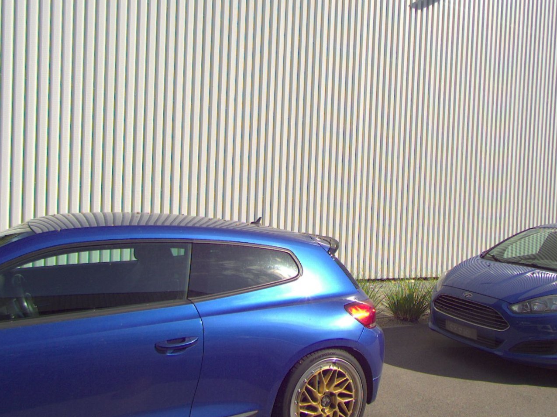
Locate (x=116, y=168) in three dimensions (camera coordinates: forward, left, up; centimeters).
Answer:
(653, 248, 58)

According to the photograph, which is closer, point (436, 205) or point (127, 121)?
point (127, 121)

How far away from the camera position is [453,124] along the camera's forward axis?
9.58 meters

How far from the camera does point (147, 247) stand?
2318 mm

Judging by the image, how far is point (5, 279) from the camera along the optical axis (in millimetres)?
1946

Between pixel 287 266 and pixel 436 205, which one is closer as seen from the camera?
pixel 287 266

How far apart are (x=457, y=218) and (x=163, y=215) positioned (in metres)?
6.49

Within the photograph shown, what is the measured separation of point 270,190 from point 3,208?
161 inches

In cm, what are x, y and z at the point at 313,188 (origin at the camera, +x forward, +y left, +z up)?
(804, -65, 37)

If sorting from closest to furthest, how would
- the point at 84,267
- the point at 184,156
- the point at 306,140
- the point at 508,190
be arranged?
the point at 84,267
the point at 184,156
the point at 306,140
the point at 508,190

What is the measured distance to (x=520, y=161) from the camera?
34.9 ft

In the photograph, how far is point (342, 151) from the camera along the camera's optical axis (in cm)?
833

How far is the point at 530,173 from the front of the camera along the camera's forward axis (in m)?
10.8

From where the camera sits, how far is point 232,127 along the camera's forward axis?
24.2 feet

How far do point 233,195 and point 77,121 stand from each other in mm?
2620

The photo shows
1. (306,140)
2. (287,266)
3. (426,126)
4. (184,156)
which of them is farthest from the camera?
(426,126)

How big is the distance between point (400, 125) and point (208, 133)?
408 cm

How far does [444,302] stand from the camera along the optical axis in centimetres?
471

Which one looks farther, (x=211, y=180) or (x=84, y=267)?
(x=211, y=180)

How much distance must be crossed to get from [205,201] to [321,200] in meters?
2.23

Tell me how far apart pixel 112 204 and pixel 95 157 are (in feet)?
2.29

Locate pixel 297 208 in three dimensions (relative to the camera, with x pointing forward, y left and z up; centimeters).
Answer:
(791, -33, 1)

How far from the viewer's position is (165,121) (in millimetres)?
6839
